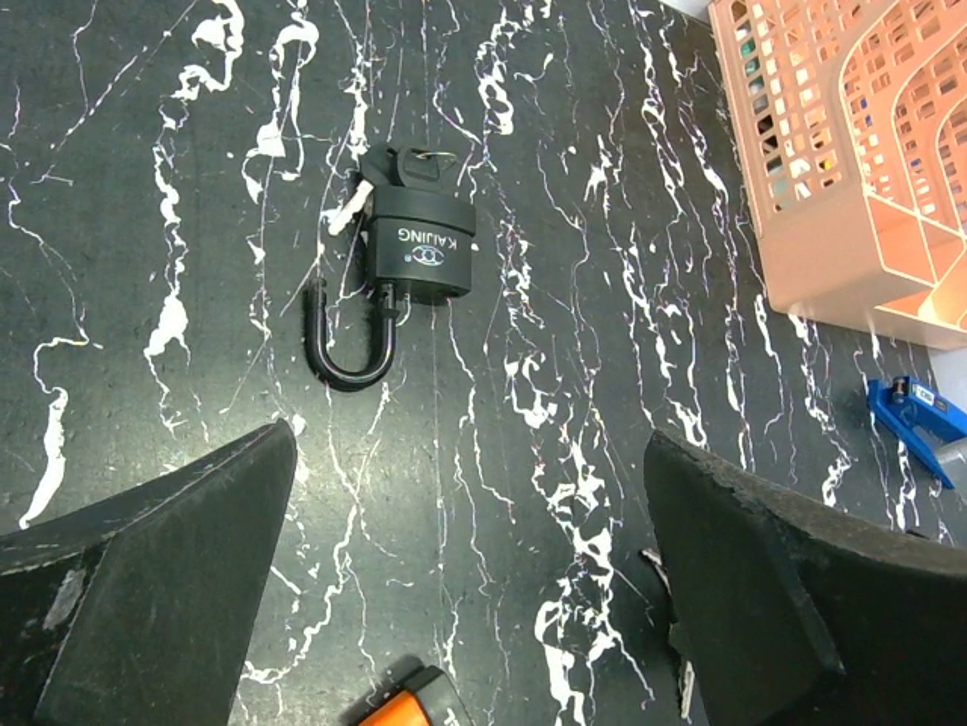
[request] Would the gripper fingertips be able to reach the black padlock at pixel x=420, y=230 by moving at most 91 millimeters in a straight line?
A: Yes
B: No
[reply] B
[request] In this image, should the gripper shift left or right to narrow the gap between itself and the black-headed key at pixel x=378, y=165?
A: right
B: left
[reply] B
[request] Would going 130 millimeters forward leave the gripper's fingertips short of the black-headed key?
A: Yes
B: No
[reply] A
